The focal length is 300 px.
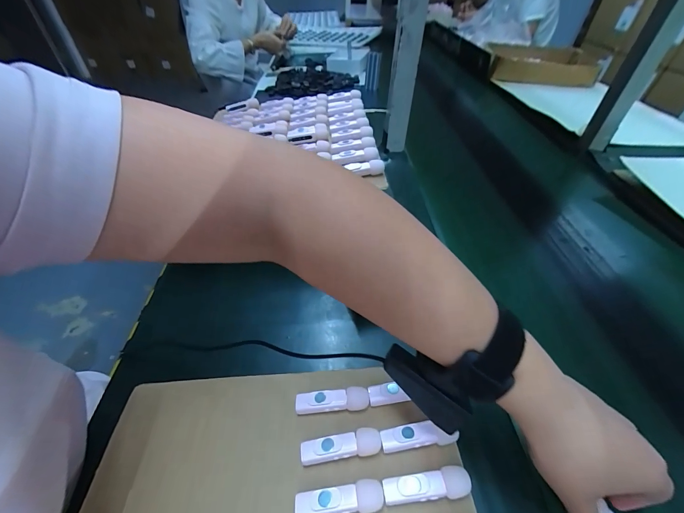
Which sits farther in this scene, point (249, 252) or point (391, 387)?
point (391, 387)

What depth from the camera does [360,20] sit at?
6.073 feet

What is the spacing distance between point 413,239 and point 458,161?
81.1cm

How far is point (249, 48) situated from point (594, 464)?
1.45 meters

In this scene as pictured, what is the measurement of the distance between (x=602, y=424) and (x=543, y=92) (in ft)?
3.81

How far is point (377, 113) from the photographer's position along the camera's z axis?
845mm

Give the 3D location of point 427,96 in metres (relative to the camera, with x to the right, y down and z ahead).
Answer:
(0.313, -0.587, 1.114)

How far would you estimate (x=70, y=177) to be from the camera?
0.13 metres

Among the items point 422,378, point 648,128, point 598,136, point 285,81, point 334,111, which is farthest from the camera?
point 285,81

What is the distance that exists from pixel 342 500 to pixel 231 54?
1353mm

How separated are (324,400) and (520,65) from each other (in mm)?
1143

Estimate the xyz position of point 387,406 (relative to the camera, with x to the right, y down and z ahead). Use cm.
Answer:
(4.2, 13.7, 27.8)

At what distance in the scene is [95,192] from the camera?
135 mm

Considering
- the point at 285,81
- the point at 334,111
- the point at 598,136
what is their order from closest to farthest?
the point at 334,111 → the point at 598,136 → the point at 285,81

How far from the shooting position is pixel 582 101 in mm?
951

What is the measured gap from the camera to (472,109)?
1025 millimetres

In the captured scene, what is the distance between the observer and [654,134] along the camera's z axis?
27.41 inches

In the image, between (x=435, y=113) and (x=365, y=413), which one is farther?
(x=435, y=113)

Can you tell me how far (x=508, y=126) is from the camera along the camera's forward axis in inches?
34.00

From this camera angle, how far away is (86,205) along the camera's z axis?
13.7cm

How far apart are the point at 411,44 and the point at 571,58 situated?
0.94 metres

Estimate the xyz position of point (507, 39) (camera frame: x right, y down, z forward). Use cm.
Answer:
(64.8, -84.7, 118.8)
